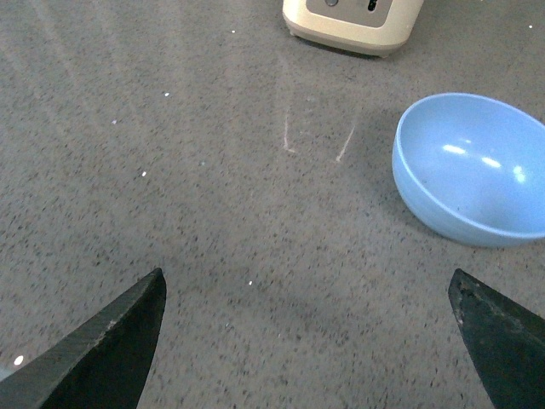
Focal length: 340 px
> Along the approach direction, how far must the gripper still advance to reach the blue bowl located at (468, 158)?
20.6 cm
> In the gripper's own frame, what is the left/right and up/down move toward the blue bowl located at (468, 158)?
Right by 16.7 cm and down by 4.1 cm
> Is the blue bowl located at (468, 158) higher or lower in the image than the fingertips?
Higher
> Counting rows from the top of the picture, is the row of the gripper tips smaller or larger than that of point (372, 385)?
Smaller
